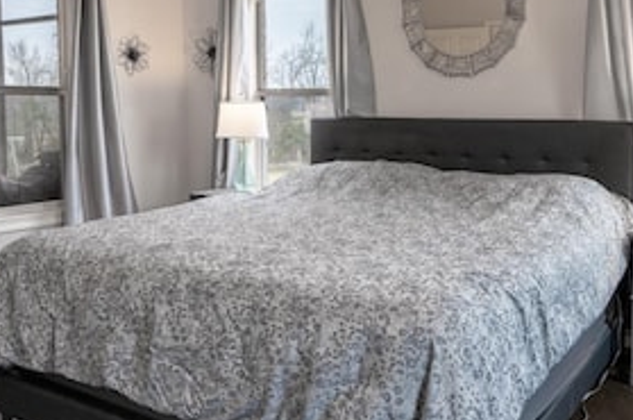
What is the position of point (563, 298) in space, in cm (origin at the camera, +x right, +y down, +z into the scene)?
(80, 28, 207)

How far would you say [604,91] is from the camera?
10.2 feet

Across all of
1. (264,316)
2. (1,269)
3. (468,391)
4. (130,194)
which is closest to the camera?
(468,391)

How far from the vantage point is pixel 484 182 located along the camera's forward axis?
10.2 ft

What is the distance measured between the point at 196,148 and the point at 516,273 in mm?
3513

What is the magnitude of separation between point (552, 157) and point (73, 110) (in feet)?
9.37

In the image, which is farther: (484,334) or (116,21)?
(116,21)

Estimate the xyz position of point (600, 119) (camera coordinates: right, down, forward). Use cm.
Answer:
(142, -45, 315)

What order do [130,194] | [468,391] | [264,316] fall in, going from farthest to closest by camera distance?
[130,194] → [264,316] → [468,391]

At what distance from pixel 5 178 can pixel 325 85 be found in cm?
198

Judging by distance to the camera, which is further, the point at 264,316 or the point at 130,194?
the point at 130,194

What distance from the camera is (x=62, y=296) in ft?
7.74

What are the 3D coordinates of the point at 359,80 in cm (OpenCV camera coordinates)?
(28, -79, 399)

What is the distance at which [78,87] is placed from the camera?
4.25 m

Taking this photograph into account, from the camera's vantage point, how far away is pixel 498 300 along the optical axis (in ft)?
5.80

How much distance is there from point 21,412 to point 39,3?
2649 mm

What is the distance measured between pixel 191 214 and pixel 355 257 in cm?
108

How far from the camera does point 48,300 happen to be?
240 centimetres

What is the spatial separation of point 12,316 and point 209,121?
2.66 meters

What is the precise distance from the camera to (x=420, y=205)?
3017mm

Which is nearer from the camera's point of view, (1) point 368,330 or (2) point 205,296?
(1) point 368,330

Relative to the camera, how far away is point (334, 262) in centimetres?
209

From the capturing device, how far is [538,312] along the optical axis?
1.91 m
